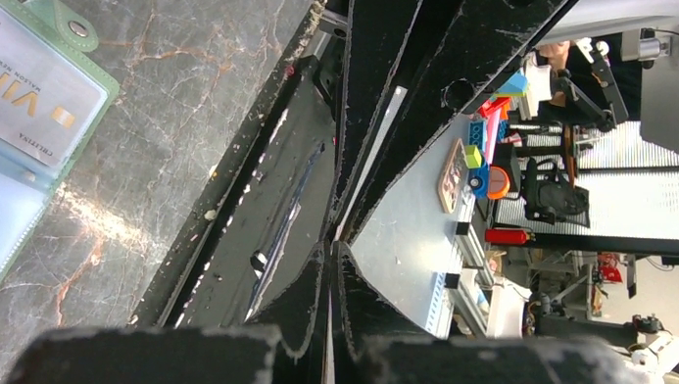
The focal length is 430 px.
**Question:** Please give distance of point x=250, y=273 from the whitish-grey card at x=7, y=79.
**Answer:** Roughly 22.1 centimeters.

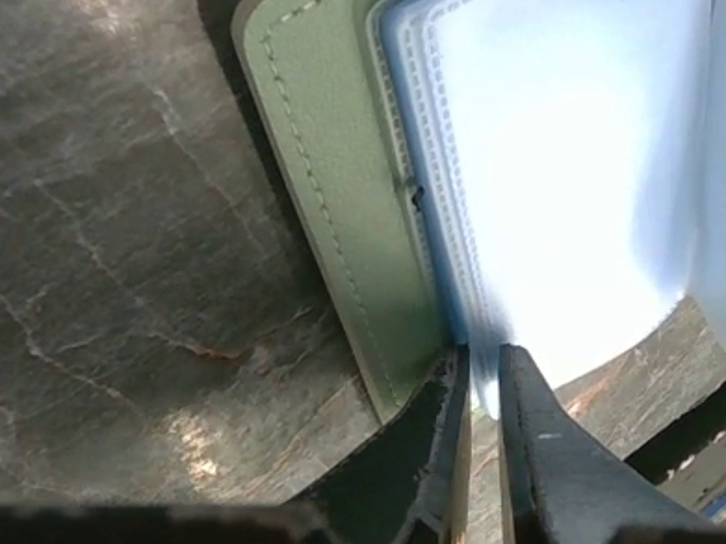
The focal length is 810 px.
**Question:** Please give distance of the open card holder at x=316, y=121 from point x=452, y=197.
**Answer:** Roughly 2.5 centimeters.

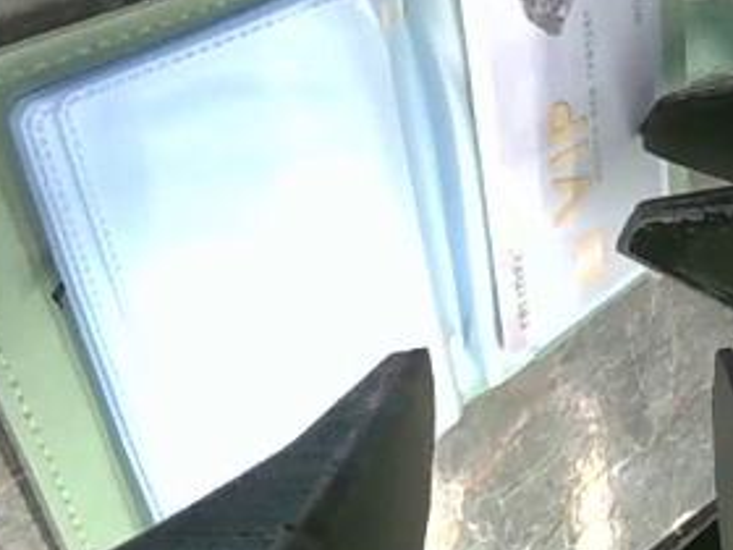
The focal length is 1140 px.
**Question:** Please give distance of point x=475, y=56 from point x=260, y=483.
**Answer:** Roughly 12.0 centimeters.

